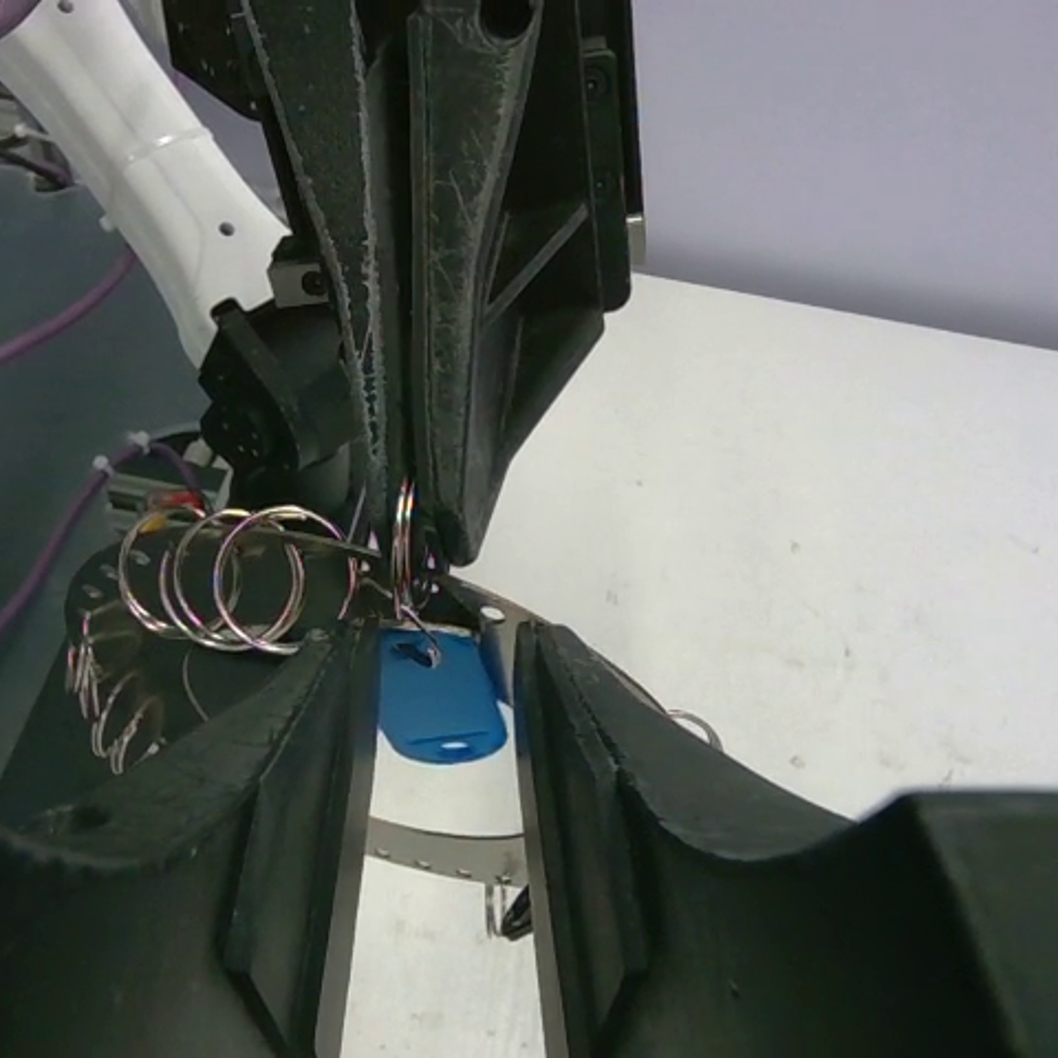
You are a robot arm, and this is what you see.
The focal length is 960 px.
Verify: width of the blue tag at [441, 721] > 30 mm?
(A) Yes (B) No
B
